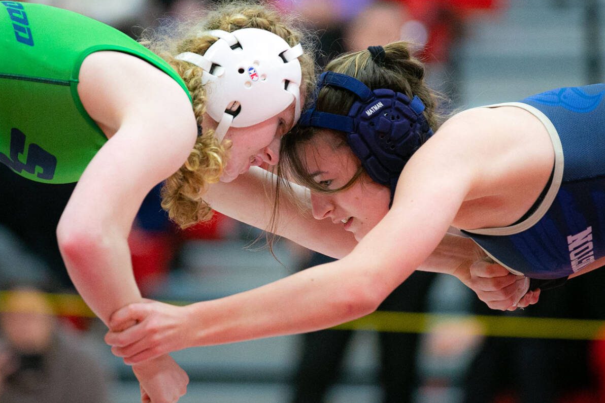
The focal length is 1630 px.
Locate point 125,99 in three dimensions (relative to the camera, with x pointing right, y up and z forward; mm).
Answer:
(-365, 211, 3351)

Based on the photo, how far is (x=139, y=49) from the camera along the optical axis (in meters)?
3.63

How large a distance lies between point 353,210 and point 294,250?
16.6 ft

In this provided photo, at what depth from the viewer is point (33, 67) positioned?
11.7ft

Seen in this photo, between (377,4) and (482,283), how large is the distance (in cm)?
419

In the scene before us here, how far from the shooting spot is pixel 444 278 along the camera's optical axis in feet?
33.4

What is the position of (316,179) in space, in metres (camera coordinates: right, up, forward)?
(0.04, 0.06, 4.40)

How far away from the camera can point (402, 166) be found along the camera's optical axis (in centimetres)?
425

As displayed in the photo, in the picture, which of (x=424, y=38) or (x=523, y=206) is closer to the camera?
(x=523, y=206)

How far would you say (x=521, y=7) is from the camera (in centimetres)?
1201

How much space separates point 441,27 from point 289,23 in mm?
5250

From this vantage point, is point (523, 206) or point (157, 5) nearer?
point (523, 206)

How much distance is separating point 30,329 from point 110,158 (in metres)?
5.04

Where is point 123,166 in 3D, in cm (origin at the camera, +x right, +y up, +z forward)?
(-34, 7, 307)

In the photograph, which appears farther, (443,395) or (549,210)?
(443,395)

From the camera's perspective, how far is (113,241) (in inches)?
121

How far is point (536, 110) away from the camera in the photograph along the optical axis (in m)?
3.96

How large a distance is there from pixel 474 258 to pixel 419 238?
1883 mm

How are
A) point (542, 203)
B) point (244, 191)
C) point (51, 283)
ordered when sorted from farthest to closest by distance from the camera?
point (51, 283)
point (244, 191)
point (542, 203)

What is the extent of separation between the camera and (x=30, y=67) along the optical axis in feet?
11.8

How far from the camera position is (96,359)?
7.93 m

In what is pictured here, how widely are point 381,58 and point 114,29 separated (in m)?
0.96

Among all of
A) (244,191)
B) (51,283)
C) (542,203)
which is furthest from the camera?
(51,283)
